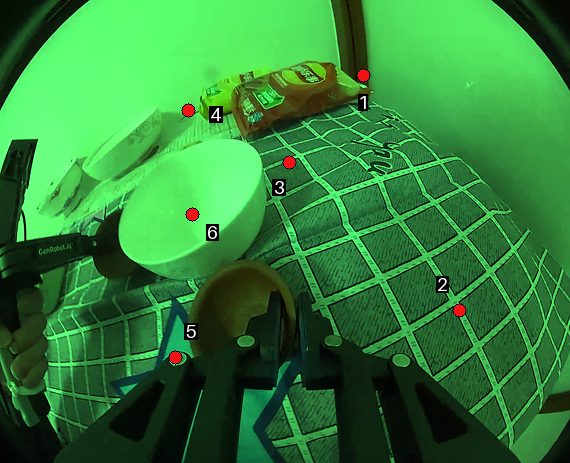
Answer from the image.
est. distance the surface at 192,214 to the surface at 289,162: 10.7 cm.
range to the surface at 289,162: 21.3 cm.
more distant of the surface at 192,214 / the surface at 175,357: The surface at 192,214.
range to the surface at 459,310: 11.1 cm.
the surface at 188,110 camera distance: 40.1 cm.
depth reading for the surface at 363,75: 39.9 cm.
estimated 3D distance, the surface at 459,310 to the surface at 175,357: 16.4 cm.
